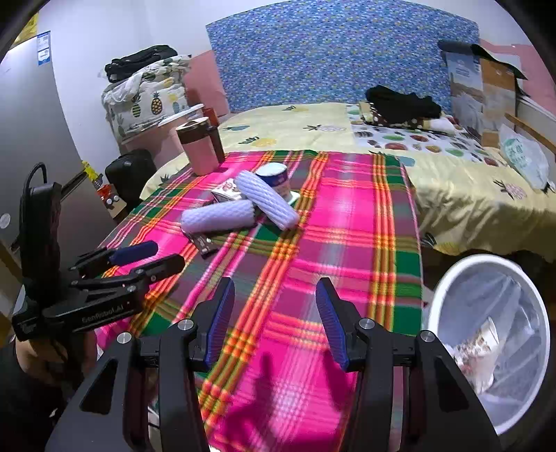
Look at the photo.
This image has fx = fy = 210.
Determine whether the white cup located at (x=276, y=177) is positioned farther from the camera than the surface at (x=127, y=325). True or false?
True.
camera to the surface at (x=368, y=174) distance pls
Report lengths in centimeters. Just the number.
37.2
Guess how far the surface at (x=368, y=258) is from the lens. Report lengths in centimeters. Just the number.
23.5
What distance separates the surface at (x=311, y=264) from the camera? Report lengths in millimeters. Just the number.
247
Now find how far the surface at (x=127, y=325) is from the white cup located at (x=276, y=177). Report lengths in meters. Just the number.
0.301
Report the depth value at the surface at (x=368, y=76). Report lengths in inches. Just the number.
38.3
